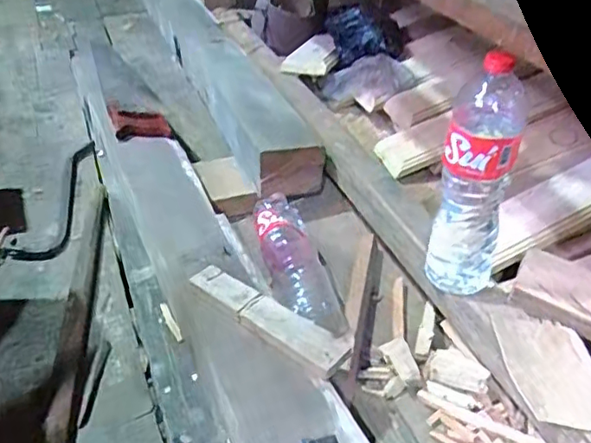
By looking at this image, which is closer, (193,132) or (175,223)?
(175,223)

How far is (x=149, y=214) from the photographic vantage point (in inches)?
38.92

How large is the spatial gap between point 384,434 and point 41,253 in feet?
1.948

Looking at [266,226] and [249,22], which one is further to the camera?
[249,22]

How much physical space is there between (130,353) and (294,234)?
0.297 metres

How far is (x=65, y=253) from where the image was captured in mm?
953

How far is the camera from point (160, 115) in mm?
1086

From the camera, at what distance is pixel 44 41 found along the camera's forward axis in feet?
5.256

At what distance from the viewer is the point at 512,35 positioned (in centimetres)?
57.4

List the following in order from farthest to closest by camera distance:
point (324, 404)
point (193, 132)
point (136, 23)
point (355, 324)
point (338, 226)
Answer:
point (136, 23) > point (193, 132) > point (338, 226) > point (355, 324) > point (324, 404)

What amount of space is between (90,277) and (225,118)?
42.1 cm

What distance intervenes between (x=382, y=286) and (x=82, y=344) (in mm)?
443

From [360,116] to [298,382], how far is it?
0.754 metres

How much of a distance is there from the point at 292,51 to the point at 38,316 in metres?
0.819

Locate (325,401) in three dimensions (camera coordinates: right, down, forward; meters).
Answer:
(0.033, 0.196, 0.652)

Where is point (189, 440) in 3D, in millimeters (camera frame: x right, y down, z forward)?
(-127, 263, 716)

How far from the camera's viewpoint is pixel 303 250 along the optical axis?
93.3 centimetres

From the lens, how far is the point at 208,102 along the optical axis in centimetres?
116.6

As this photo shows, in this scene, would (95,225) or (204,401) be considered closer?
(204,401)

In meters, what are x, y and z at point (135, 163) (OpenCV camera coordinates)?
(-0.282, -0.103, 1.051)

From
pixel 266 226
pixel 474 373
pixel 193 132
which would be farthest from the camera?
pixel 193 132

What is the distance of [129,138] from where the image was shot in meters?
1.089

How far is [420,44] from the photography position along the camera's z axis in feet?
4.541
